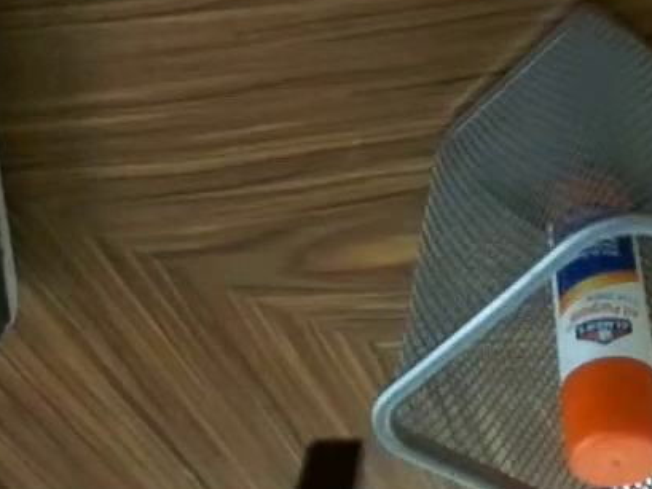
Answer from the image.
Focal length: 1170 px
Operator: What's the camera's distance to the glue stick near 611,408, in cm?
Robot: 29.5 centimetres
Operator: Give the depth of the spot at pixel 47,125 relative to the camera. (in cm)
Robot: 36.3 centimetres
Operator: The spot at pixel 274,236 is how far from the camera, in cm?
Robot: 39.2 centimetres
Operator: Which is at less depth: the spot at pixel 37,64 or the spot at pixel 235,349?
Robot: the spot at pixel 37,64
